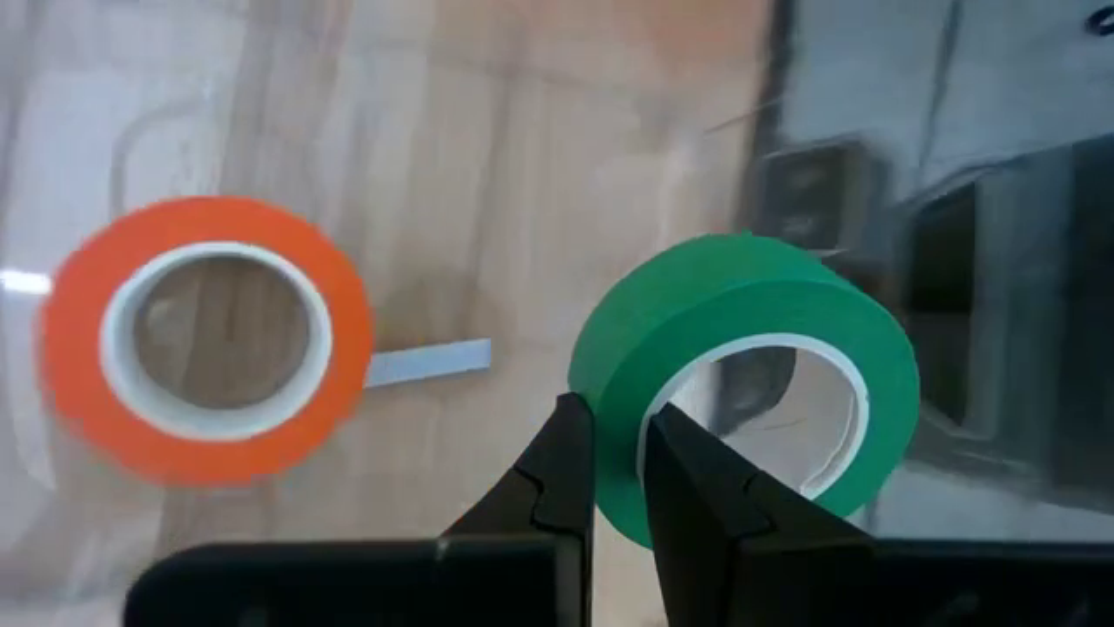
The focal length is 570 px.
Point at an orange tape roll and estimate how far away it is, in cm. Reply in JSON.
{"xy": [192, 444], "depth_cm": 11.9}
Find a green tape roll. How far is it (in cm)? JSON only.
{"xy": [733, 293], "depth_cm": 9.0}
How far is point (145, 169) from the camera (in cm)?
13.4
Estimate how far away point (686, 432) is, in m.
0.088
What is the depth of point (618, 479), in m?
0.098
